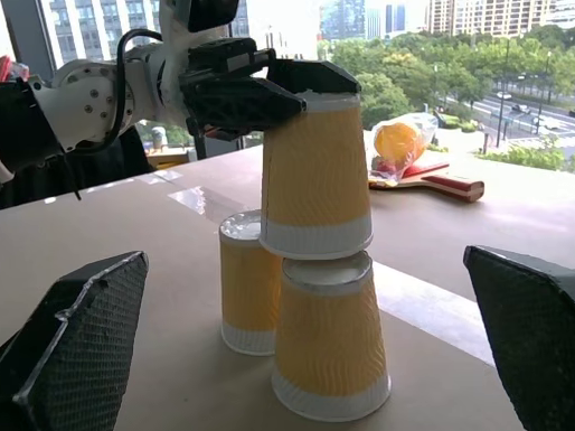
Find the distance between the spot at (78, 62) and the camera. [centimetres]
32.0 cm

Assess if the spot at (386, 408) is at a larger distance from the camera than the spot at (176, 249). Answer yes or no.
no

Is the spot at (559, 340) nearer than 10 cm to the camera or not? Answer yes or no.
yes

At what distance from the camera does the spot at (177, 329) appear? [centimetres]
33.6 cm

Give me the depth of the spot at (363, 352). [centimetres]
24.9 cm

